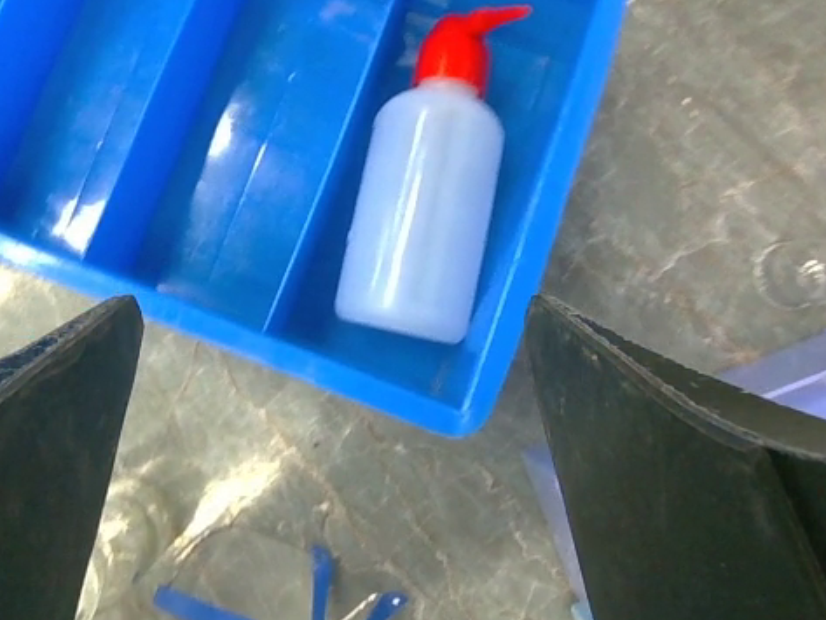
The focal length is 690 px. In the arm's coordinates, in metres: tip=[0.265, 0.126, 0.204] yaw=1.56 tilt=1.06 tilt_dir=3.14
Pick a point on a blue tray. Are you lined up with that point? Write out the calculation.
Blue tray: at (100, 41)
Going straight down, the gripper lands at: (340, 340)
Error right in the image ≈ -0.126 m
Error up in the image ≈ 0.158 m
Image right, in the arm's axes = (cos(yaw), sin(yaw)) = (cos(1.56), sin(1.56)) = (0.011, 1.000)
Image up, in the arm's axes = (-sin(yaw), cos(yaw)) = (-1.000, 0.011)
Move = error right * image right + error up * image up = -0.126 * (0.011, 1.000) + 0.158 * (-1.000, 0.011) = (-0.159, -0.124) m
New position = tip + move = (0.265, 0.126) + (-0.159, -0.124) = (0.106, 0.002) m
Length of the move = sqrt((-0.159)^2 + (-0.124)^2) = 0.202 m
Lined up (within 0.02 m)? 0.202 >= 0.02, so no
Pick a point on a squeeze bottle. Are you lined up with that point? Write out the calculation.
Squeeze bottle: at (433, 161)
Going straight down, the gripper lands at: (340, 340)
Error right in the image ≈ 0.041 m
Error up in the image ≈ 0.074 m
Image right, in the arm's axes = (cos(yaw), sin(yaw)) = (cos(1.56), sin(1.56)) = (0.011, 1.000)
Image up, in the arm's axes = (-sin(yaw), cos(yaw)) = (-1.000, 0.011)
Move = error right * image right + error up * image up = 0.041 * (0.011, 1.000) + 0.074 * (-1.000, 0.011) = (-0.074, 0.042) m
New position = tip + move = (0.265, 0.126) + (-0.074, 0.042) = (0.191, 0.168) m
Length of the move = sqrt((-0.074)^2 + 0.042^2) = 0.085 m
Lined up (within 0.02 m)? 0.085 >= 0.02, so no
